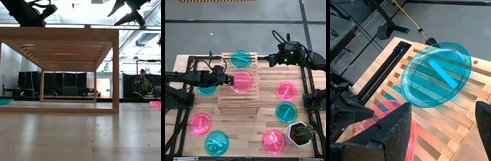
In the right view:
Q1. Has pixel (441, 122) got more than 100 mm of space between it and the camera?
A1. yep

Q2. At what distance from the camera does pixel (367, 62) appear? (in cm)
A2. around 268.9 cm

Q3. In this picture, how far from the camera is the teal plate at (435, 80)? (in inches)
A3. around 12.9 in

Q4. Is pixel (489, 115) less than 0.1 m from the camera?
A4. yep

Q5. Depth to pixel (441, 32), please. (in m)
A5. around 2.087 m

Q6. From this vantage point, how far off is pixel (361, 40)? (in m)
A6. around 3.271 m

